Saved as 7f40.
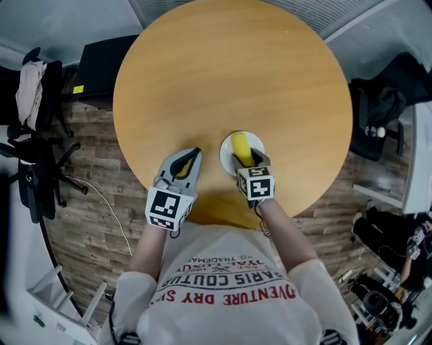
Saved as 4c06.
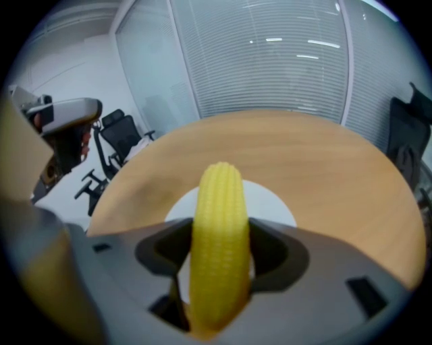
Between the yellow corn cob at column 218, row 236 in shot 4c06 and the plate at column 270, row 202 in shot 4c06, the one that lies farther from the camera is the plate.
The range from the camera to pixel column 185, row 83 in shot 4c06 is 0.662 m.
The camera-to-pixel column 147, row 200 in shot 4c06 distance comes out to 0.162 m.
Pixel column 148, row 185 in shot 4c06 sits 0.193 m from the camera.
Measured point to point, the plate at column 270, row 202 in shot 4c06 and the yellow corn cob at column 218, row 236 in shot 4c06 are 0.080 m apart.
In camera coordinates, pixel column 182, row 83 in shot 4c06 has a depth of 0.675 m.
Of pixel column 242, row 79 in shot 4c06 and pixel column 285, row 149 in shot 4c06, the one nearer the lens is pixel column 285, row 149 in shot 4c06.
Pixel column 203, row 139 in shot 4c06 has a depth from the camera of 0.331 m.
